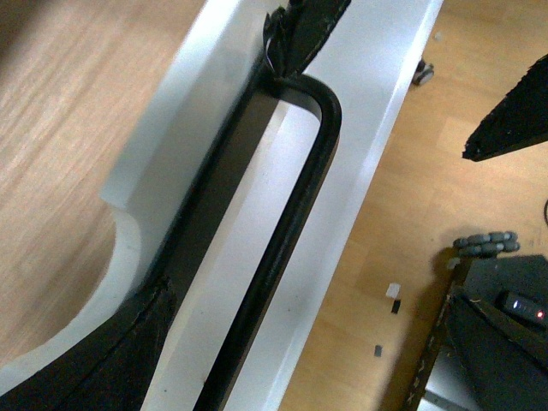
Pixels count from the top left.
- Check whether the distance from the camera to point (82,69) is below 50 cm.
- Yep
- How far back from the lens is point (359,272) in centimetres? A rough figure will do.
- 94 cm
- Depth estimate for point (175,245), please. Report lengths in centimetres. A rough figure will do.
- 10 cm
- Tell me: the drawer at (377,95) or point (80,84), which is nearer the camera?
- Point (80,84)
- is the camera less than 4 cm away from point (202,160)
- Nope
